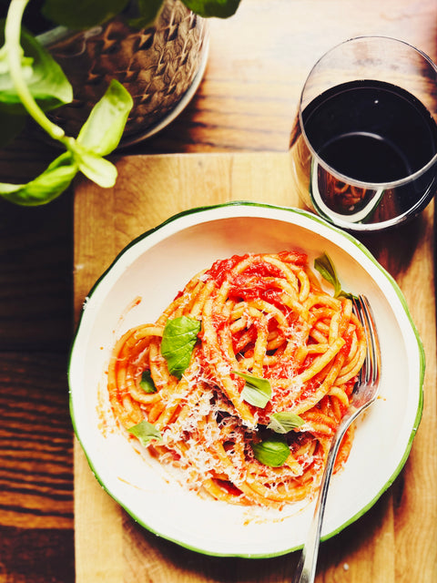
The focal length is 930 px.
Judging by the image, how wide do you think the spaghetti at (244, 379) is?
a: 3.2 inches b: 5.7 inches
b
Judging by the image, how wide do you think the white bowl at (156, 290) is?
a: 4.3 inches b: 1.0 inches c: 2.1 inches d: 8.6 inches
d
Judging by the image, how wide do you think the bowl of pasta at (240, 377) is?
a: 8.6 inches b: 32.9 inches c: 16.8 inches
a
